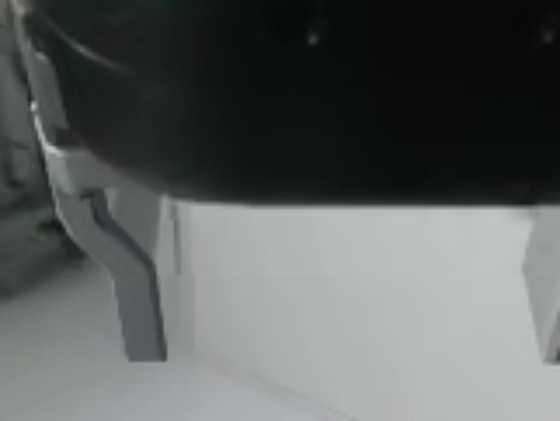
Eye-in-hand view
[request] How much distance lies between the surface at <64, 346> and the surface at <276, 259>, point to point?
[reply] About 0.48 meters.
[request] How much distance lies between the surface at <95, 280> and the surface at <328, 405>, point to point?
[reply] About 0.62 meters.
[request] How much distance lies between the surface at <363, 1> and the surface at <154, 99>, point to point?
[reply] About 0.02 meters.
